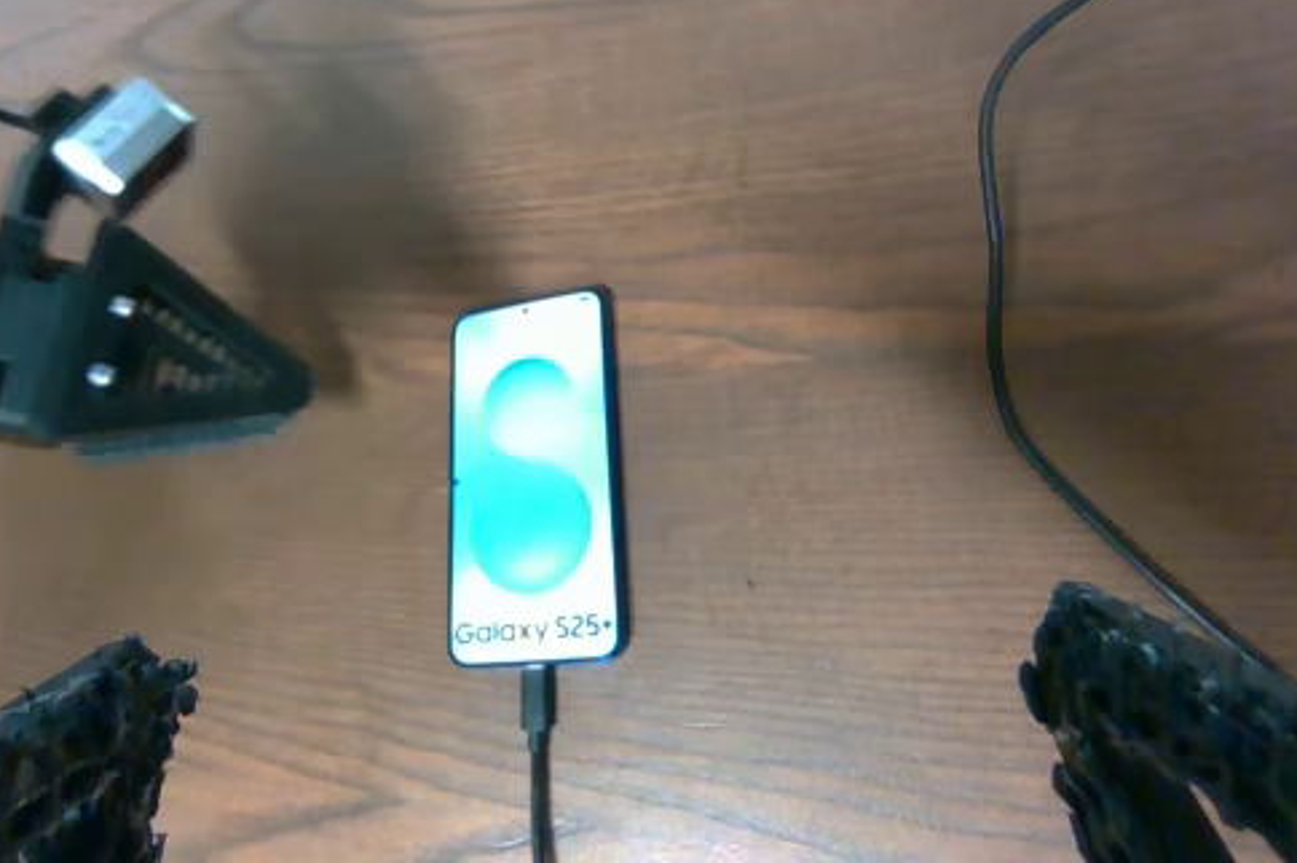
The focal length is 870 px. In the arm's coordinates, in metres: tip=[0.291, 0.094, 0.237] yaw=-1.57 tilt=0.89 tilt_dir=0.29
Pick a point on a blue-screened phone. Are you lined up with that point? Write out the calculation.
Blue-screened phone: pixel (537, 475)
Where the gripper would land if it went straight down: (800, 740)
Offset right in the image ≈ -0.095 m
Offset up in the image ≈ 0.102 m
Image right, in the arm's axes = (cos(yaw), sin(yaw)) = (cos(-1.57), sin(-1.57)) = (0.001, -1.000)
Image up, in the arm's axes = (-sin(yaw), cos(yaw)) = (1.000, 0.001)
Move = offset right * image right + offset up * image up = -0.095 * (0.001, -1.000) + 0.102 * (1.000, 0.001) = (0.102, 0.095) m
Target = tip + move = (0.291, 0.094) + (0.102, 0.095) = (0.393, 0.189) m
Length of the move = sqrt(0.102^2 + 0.095^2) = 0.139 m
Lined up (within 0.02 m)? 0.139 >= 0.02, so no
